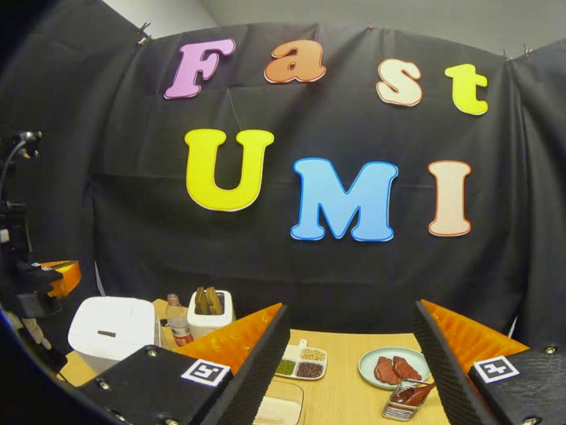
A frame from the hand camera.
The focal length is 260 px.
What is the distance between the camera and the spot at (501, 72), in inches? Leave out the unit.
26.4
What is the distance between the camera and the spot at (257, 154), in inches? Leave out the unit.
33.6
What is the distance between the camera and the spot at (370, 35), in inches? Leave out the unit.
30.8
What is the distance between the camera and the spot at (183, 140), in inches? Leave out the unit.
34.7
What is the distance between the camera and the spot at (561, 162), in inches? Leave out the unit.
18.2
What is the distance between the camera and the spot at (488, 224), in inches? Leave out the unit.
28.7
